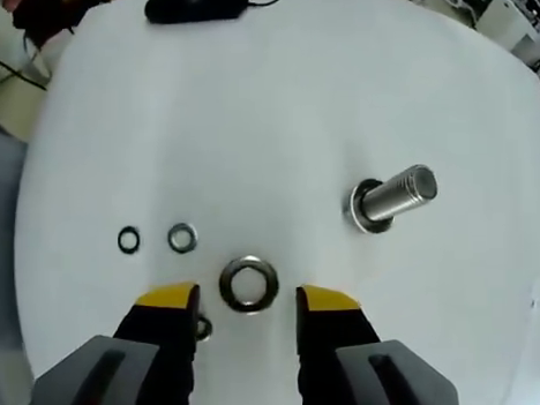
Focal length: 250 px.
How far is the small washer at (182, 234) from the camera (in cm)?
15.8
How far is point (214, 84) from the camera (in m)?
0.179
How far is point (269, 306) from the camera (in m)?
0.131
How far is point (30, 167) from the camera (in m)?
0.167
